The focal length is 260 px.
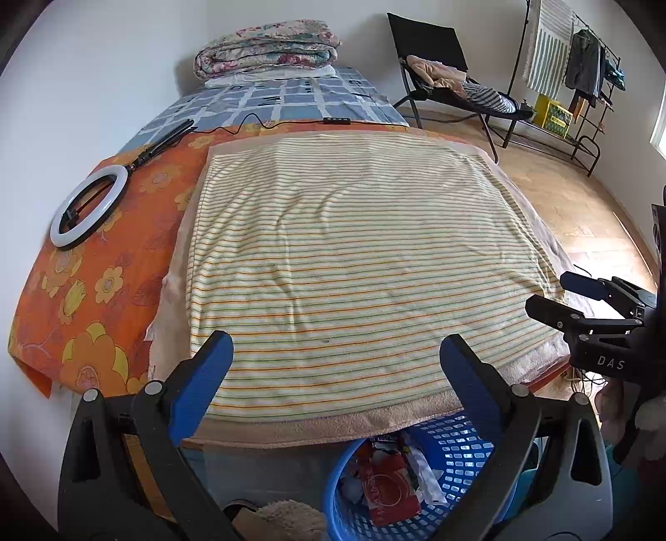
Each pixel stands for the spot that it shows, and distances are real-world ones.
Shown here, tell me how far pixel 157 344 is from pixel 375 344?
23.0cm

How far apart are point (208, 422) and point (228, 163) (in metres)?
0.41

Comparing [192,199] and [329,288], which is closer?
[329,288]

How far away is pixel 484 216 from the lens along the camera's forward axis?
14.76 inches

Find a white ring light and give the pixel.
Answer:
[90,206]

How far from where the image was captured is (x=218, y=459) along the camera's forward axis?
0.20 m

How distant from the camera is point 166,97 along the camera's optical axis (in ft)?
2.73

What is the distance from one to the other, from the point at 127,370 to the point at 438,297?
37.1 cm

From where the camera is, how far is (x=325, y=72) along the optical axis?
41.32 inches

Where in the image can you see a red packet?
[389, 491]

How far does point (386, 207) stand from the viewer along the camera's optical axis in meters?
0.36

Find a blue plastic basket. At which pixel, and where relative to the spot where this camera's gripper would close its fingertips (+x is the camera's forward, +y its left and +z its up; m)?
(462, 454), offset (0.164, -0.211, -0.280)

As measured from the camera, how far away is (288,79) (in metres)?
1.02

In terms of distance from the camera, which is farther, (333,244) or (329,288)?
(333,244)

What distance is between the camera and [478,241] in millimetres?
335

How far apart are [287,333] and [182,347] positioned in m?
0.11

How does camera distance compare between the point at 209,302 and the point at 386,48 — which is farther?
the point at 386,48

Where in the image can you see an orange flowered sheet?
(83, 291)

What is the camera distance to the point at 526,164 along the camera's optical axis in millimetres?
1302

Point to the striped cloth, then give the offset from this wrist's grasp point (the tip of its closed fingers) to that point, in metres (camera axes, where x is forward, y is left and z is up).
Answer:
(346, 258), offset (0.169, -0.014, 0.040)

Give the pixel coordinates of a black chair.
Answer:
(431, 45)

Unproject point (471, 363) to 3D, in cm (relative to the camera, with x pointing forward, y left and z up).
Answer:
(7.6, -4.8, -3.5)

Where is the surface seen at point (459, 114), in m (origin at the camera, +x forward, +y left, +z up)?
(1.576, -0.972, 1.152)
